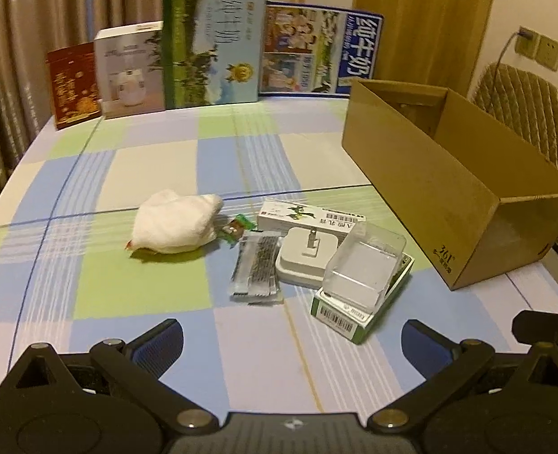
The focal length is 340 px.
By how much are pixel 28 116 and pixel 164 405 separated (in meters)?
1.81

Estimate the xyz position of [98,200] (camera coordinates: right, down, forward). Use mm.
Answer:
(-256, -40, 427)

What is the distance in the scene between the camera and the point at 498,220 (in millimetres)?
280

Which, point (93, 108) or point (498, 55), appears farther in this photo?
point (498, 55)

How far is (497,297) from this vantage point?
340 mm

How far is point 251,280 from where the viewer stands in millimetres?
321

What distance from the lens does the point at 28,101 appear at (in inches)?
47.54

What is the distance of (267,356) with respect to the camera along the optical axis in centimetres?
27.9

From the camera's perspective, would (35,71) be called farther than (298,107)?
Yes

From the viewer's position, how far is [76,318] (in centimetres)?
28.6

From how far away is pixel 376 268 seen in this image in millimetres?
321

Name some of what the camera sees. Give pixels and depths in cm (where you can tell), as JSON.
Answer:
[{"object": "soft white cloth", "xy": [176, 227], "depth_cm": 34.0}, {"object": "flat white box", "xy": [311, 217], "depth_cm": 39.0}, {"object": "checked tabletop", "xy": [158, 288], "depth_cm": 32.7}, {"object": "white plastic charger", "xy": [309, 256], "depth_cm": 33.9}, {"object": "shiny see-through packet", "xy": [256, 270]}]

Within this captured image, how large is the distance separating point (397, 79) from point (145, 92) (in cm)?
69.7

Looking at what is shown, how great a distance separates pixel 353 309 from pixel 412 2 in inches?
34.26

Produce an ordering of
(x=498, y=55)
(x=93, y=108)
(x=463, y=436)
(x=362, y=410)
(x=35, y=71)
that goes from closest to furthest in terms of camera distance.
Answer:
(x=463, y=436)
(x=362, y=410)
(x=93, y=108)
(x=498, y=55)
(x=35, y=71)

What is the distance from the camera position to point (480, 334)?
0.985 ft

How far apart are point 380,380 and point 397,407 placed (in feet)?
0.77

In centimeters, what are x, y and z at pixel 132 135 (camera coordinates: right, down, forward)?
(-27.4, -17.2, 56.9)
